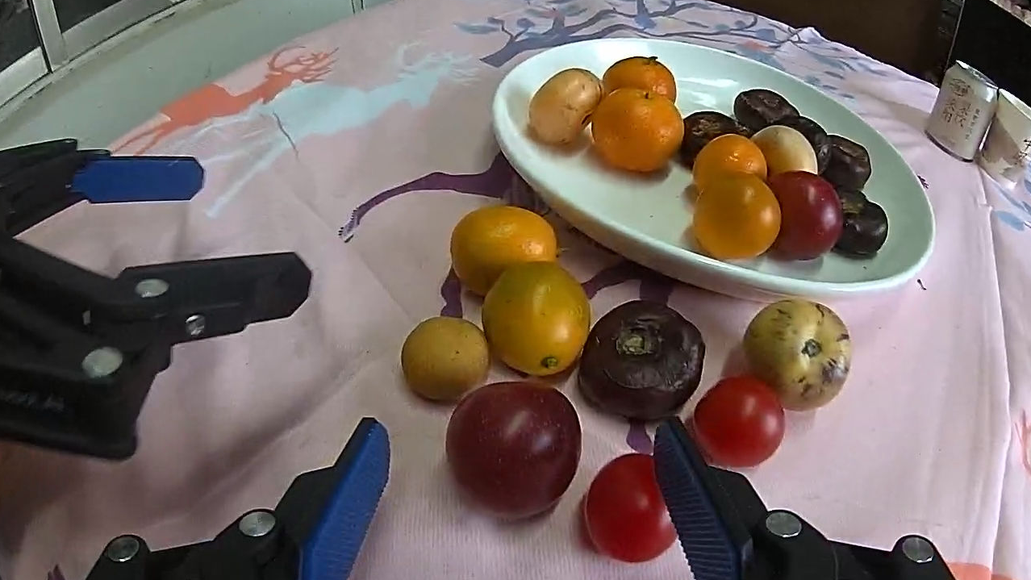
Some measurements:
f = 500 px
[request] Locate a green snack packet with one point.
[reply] I can't tell, because I don't see any green snack packet.
[request] Locate a small yellow fruit with one point.
[reply] <444, 357>
[request] Where in the image do you see a speckled pale fruit, and how far from the camera (in m)?
[reply] <797, 355>, 0.14 m
[request] Locate a dark chestnut and estimate the distance from the camera (m).
[reply] <640, 359>, 0.16 m
[request] Point to the white oval plate.
[reply] <891, 200>
